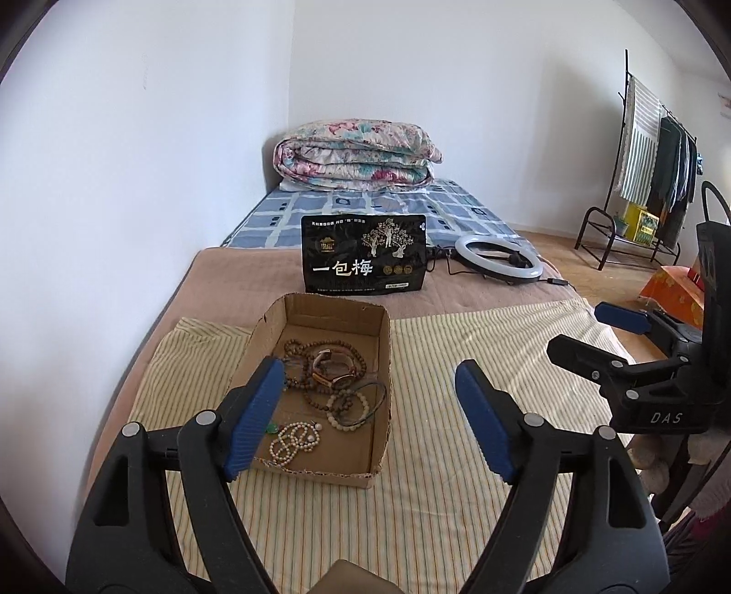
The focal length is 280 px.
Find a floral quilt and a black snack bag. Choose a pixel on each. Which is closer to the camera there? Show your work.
Floral quilt: at (364, 155), depth ≈ 113.3 cm
Black snack bag: at (351, 254), depth ≈ 52.2 cm
Depths: 52.2 < 113.3
Answer: black snack bag
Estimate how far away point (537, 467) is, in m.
0.053
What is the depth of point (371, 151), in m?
1.125
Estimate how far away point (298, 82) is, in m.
1.273
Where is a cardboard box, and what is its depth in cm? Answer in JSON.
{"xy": [348, 458], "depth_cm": 27.5}
